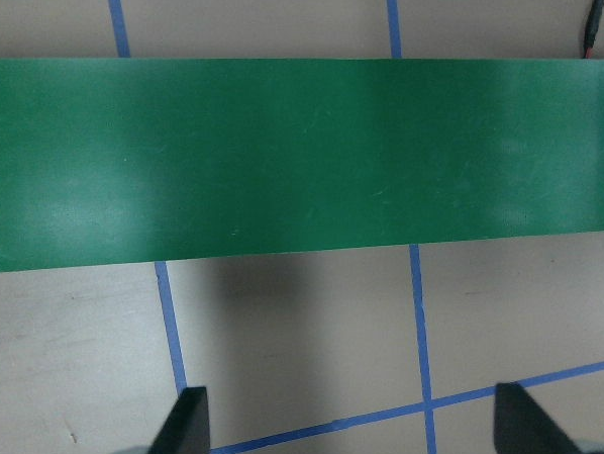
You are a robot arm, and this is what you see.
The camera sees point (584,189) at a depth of 40.6cm.
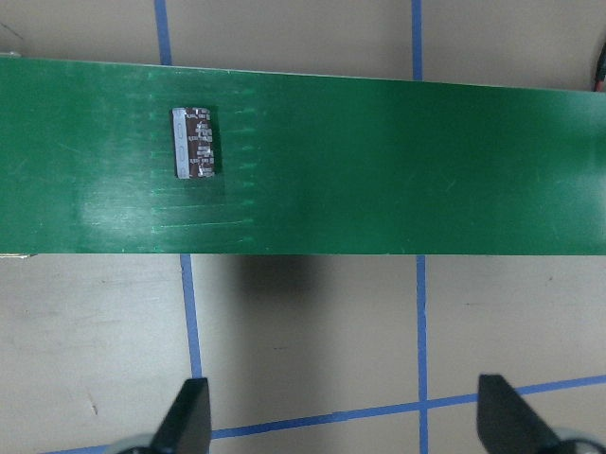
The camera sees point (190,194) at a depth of 35.0cm.
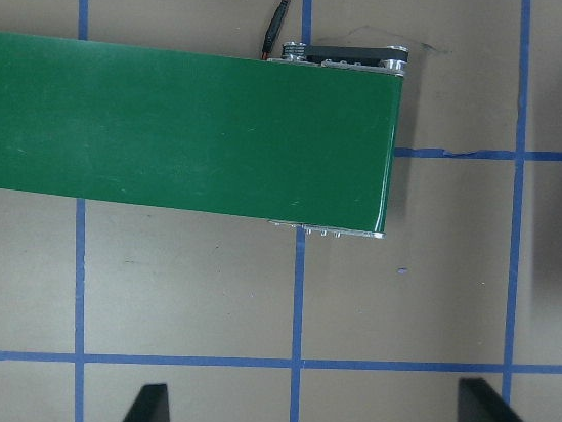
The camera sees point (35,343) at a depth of 53.3cm.
